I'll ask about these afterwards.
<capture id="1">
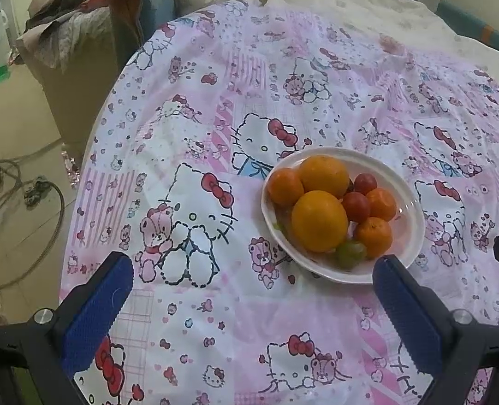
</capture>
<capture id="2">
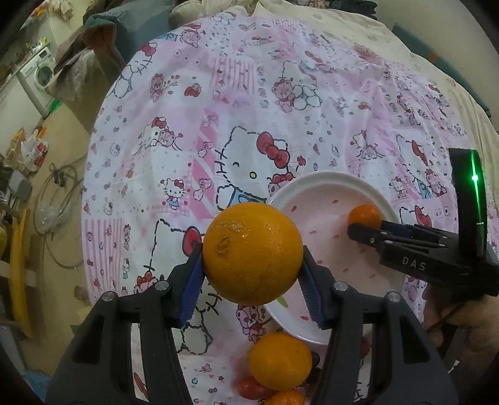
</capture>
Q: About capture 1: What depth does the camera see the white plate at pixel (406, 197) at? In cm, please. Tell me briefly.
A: About 32.4 cm from the camera.
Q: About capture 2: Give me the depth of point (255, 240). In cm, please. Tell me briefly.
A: Estimated at 9.3 cm.
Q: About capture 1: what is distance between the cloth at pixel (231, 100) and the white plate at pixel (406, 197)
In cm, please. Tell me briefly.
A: About 29.9 cm apart.
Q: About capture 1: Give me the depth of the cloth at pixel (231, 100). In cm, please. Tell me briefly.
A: Depth: 43.2 cm.
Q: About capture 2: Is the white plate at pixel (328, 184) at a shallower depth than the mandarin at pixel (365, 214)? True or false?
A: False
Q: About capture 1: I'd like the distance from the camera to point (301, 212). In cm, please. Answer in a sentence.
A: The depth is 27.2 cm.
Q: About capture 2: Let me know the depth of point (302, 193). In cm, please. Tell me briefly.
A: 21.7 cm from the camera.
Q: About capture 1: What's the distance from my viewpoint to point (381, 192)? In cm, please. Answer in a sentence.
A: The depth is 30.8 cm.
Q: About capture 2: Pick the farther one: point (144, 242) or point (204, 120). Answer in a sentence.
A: I'd go with point (204, 120).
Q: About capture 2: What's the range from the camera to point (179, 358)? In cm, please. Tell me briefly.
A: Close to 13.1 cm.
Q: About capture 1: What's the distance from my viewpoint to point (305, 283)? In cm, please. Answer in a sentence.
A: It's about 26.9 cm away.
